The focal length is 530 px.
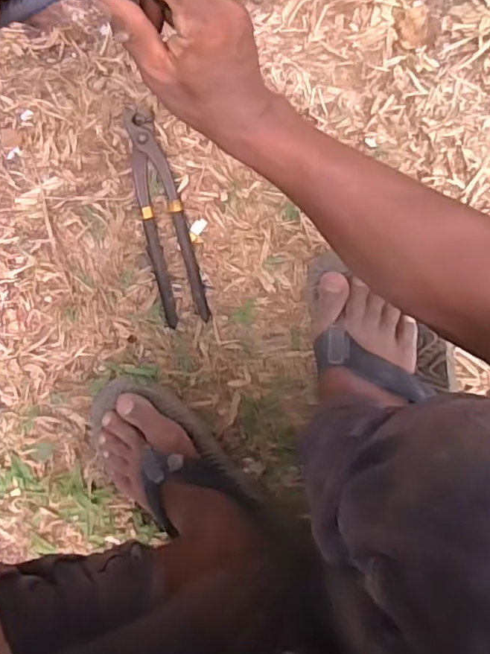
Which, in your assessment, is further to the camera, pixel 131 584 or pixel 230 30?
pixel 131 584

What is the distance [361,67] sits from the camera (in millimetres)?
499

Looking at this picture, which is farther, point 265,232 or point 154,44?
point 265,232

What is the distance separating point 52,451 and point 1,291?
0.190m

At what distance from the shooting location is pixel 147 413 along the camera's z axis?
56.4 centimetres

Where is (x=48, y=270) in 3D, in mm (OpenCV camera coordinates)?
(-205, -61, 529)

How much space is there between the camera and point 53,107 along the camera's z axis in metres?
0.477

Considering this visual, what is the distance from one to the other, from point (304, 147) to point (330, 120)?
8.01 inches

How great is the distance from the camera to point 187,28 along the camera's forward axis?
0.279m

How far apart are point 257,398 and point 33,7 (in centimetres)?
43.8

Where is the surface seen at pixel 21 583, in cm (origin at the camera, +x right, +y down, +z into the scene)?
(-14.0, 15.2, 34.6)

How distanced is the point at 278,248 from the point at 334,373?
13.2 centimetres

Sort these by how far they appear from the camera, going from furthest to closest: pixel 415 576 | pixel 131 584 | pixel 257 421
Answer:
1. pixel 257 421
2. pixel 131 584
3. pixel 415 576

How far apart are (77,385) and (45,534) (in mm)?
182

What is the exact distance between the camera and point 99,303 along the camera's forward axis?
546mm

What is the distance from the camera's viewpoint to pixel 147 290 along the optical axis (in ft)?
1.805

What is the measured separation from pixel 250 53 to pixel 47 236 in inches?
12.07

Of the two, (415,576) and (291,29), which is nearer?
(415,576)

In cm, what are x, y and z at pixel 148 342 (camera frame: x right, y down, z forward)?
(-10.6, 1.1, 57.0)

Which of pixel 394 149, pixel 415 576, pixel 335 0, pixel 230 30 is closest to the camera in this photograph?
pixel 415 576

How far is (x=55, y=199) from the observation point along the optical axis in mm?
510

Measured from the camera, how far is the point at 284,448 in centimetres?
62.0

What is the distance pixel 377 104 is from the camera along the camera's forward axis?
0.515 m
